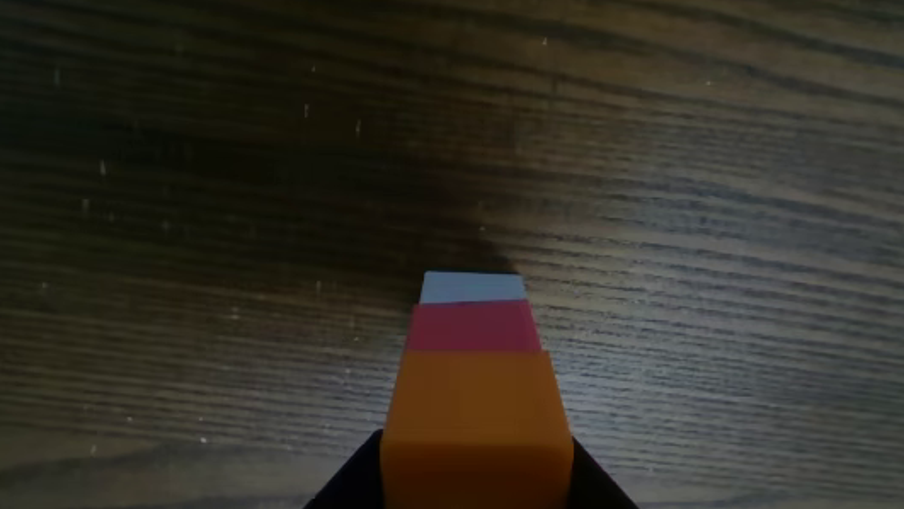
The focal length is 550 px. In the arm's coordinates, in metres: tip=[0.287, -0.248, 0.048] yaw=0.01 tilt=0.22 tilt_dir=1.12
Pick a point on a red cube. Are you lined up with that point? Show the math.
Red cube: at (474, 325)
Spot straight below the gripper: (467, 466)
Gap right in the picture ~ 0.002 m
Gap up in the picture ~ 0.017 m
Picture right, in the arm's axes = (cos(yaw), sin(yaw)) = (cos(0.01), sin(0.01)) = (1.000, 0.010)
Picture up, in the arm's axes = (-sin(yaw), cos(yaw)) = (-0.010, 1.000)
Move = gap right * picture right + gap up * picture up = 0.002 * (1.000, 0.010) + 0.017 * (-0.010, 1.000) = (0.002, 0.017) m
Goal = tip + move = (0.287, -0.248) + (0.002, 0.017) = (0.289, -0.231) m
Distance to move = sqrt(0.002**2 + 0.017**2) = 0.017 m
Lined up (within 0.02 m)? 0.017 < 0.02, so yes
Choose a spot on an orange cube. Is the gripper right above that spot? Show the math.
Orange cube: at (475, 412)
Spot straight below the gripper: (467, 466)
Gap right in the picture ~ 0.001 m
Gap up in the picture ~ 0.016 m
Picture right, in the arm's axes = (cos(yaw), sin(yaw)) = (cos(0.01), sin(0.01)) = (1.000, 0.010)
Picture up, in the arm's axes = (-sin(yaw), cos(yaw)) = (-0.010, 1.000)
Move = gap right * picture right + gap up * picture up = 0.001 * (1.000, 0.010) + 0.016 * (-0.010, 1.000) = (0.001, 0.016) m
Goal = tip + move = (0.287, -0.248) + (0.001, 0.016) = (0.288, -0.232) m
Distance to move = sqrt(0.001**2 + 0.016**2) = 0.016 m
Lined up (within 0.02 m)? 0.016 < 0.02, so yes
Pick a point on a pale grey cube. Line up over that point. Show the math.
Pale grey cube: at (475, 288)
Spot straight below the gripper: (467, 466)
Gap right in the picture ~ 0.004 m
Gap up in the picture ~ 0.017 m
Picture right, in the arm's axes = (cos(yaw), sin(yaw)) = (cos(0.01), sin(0.01)) = (1.000, 0.010)
Picture up, in the arm's axes = (-sin(yaw), cos(yaw)) = (-0.010, 1.000)
Move = gap right * picture right + gap up * picture up = 0.004 * (1.000, 0.010) + 0.017 * (-0.010, 1.000) = (0.004, 0.017) m
Goal = tip + move = (0.287, -0.248) + (0.004, 0.017) = (0.291, -0.231) m
Distance to move = sqrt(0.004**2 + 0.017**2) = 0.017 m
Lined up before the move (within 0.02 m)? 0.017 < 0.02, so yes
